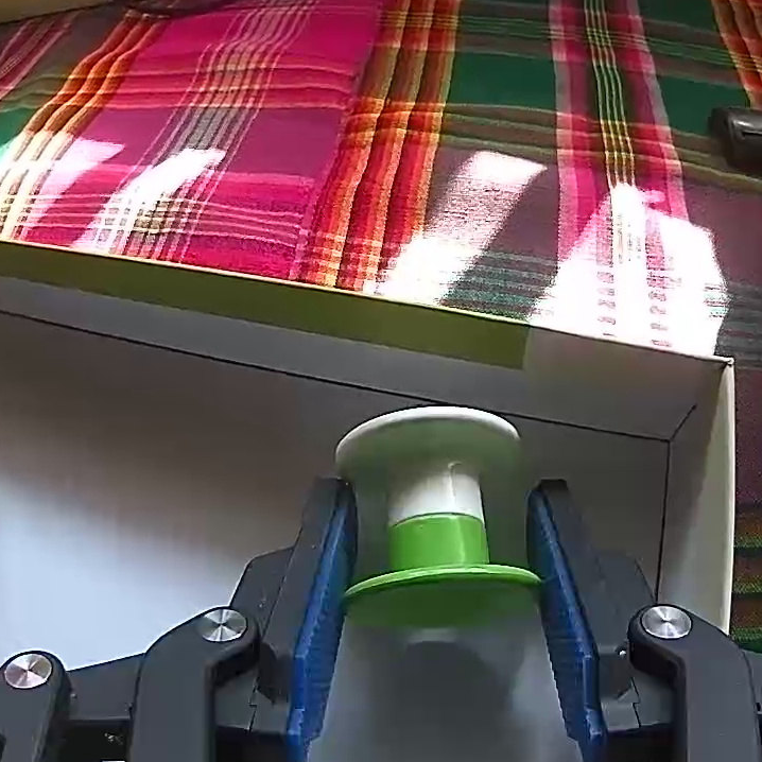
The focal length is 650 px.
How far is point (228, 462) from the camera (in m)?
0.136
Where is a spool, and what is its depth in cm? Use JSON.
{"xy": [430, 460], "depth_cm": 10.9}
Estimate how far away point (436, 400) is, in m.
0.140
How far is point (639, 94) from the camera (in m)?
0.211
